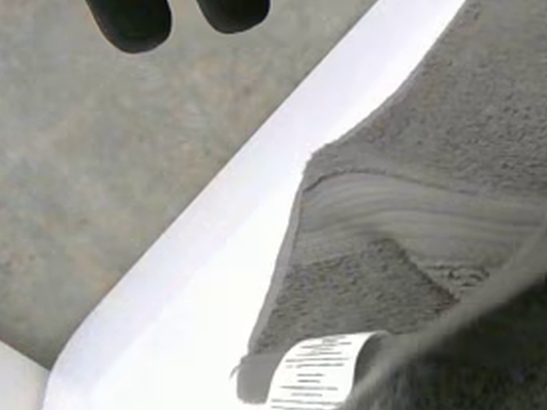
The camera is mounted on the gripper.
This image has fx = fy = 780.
**distance camera pixel (68,353)
Answer in centimetres. Leave out the unit.**
70.0

**Please tell me the depth of pixel (144,158) as seen from the camera. Answer in centimetres. Leave out the unit.**
69.5

**Need to know if pixel (92,327) is further from the camera than pixel (221,323). True or false?**
True

**Give the depth of pixel (227,168) relative to the camera. Answer in centimetres. Leave out the unit.**
69.1

**Work out how far pixel (14,176) is from the camera's viewpoint. Answer in centimetres. Leave out the unit.**
68.6

**Pixel (24,221) is how far from the camera? Answer in centimetres. Leave out the unit.**
69.9

